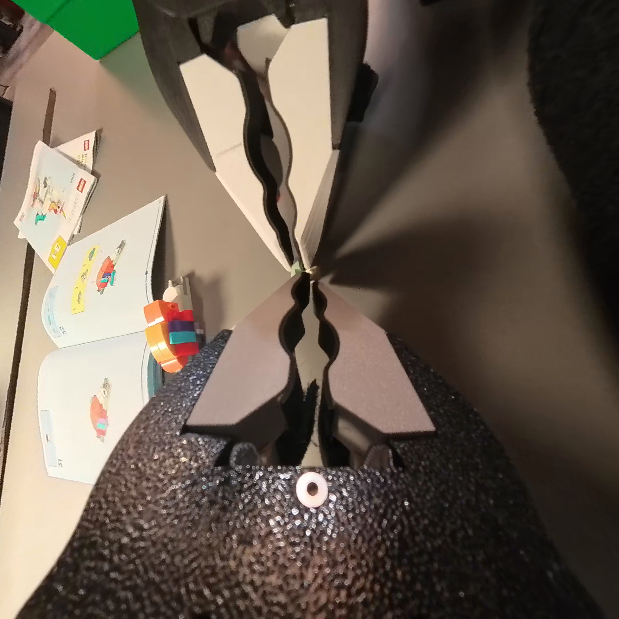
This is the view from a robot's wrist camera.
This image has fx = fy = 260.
Q: Give me the range from the camera to the surface at column 92, row 235.
(a) 0.288 metres
(b) 1.228 metres
(c) 0.467 metres
(d) 0.757 metres
A: (a)
Q: From this vantage point, how far off is the surface at column 214, row 181?
(a) 0.573 metres
(b) 0.215 metres
(c) 0.132 metres
(d) 0.351 metres
A: (b)
Q: I need the actual distance from the surface at column 306, row 128 to the surface at column 291, row 334, not the on-screen one.
(a) 0.088 metres
(b) 0.057 metres
(c) 0.037 metres
A: (a)
Q: which is nearer, the surface at column 311, row 404 or the surface at column 291, row 334
(a) the surface at column 291, row 334
(b) the surface at column 311, row 404
A: (a)
Q: How far off is the surface at column 306, row 128 from whoever took this picture?
(a) 0.112 metres
(b) 0.059 metres
A: (a)
